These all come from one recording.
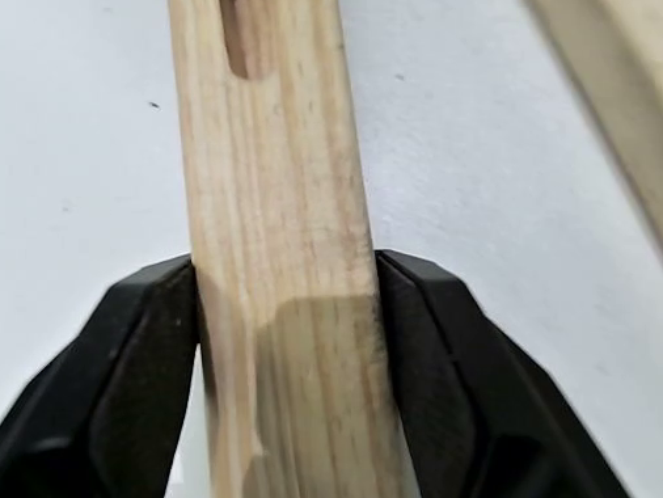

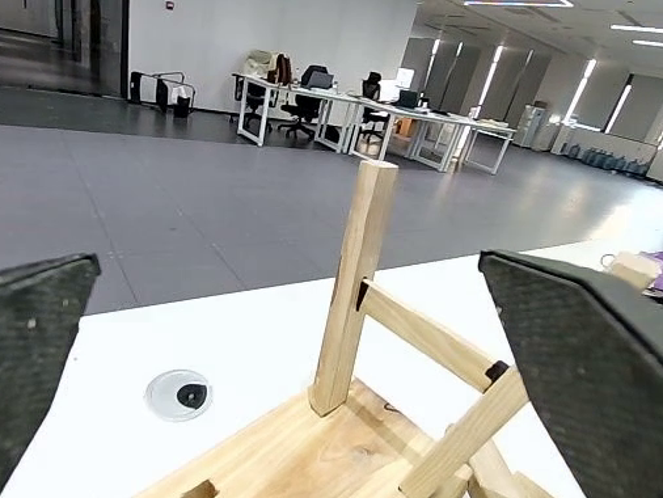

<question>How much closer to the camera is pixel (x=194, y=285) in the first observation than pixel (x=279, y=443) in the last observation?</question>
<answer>8.3 in.</answer>
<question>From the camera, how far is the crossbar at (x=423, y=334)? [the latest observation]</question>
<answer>10.6 in.</answer>
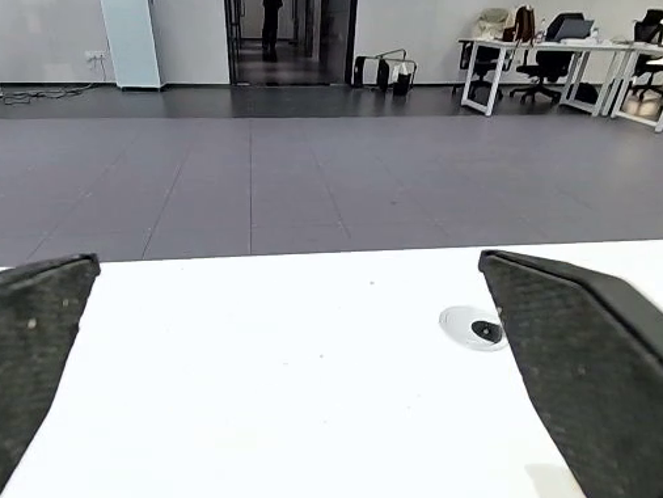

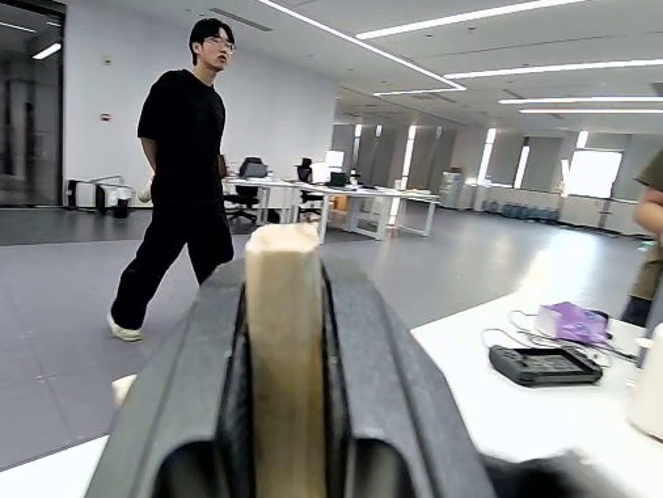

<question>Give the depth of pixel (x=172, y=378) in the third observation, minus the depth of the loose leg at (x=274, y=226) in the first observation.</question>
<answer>9.1 in.</answer>
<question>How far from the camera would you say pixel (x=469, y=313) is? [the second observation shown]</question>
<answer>24.8 in.</answer>
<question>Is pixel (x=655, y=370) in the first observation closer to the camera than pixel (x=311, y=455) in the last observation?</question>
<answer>No.</answer>
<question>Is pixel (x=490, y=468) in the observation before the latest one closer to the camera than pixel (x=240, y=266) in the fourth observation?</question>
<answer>No.</answer>
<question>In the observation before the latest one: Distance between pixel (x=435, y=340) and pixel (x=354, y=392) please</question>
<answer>3.9 in.</answer>
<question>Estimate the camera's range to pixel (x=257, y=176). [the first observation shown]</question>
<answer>3.5 in.</answer>
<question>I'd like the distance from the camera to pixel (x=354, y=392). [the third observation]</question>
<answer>12.3 in.</answer>
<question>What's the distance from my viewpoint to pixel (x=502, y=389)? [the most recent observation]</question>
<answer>29.2 in.</answer>
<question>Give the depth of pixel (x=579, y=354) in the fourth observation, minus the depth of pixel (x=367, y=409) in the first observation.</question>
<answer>30.9 in.</answer>
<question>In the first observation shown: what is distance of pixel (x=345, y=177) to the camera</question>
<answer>3.4 in.</answer>
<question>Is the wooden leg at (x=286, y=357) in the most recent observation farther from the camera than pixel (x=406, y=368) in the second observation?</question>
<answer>No.</answer>
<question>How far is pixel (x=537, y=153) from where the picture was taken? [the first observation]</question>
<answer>4.2 in.</answer>
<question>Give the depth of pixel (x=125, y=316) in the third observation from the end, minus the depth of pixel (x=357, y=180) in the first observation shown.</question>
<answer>13.6 in.</answer>
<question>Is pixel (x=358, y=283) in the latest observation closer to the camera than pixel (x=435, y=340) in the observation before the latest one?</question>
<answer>Yes.</answer>
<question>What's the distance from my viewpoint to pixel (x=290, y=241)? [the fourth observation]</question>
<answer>2.7 in.</answer>
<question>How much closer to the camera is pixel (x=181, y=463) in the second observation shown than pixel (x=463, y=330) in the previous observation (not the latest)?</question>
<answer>3.2 in.</answer>
